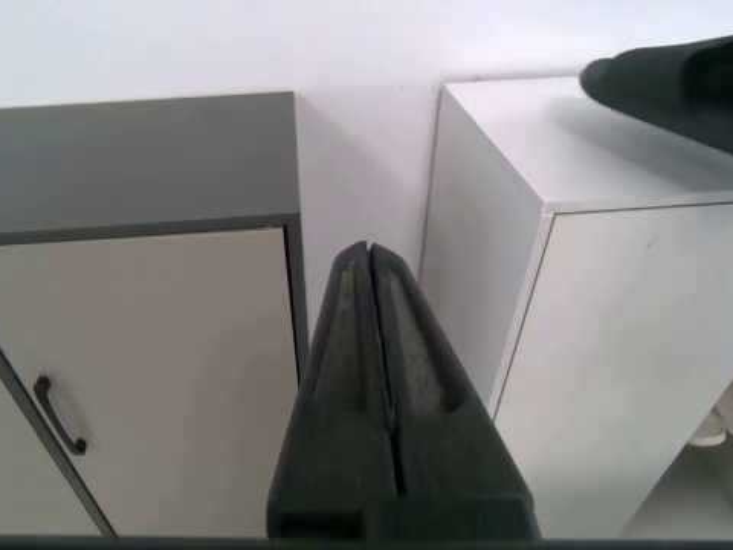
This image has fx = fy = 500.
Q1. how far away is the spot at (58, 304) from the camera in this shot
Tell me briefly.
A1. It's roughly 397 mm from the lens.

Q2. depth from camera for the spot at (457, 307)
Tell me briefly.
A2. I'd say 638 mm.

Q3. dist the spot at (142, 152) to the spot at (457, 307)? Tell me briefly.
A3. Straight line: 409 mm.

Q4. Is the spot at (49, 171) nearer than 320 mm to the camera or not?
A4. No

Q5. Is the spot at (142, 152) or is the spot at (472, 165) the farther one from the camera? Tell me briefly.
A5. The spot at (472, 165) is farther.

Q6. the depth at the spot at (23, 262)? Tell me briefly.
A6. 369 mm from the camera.

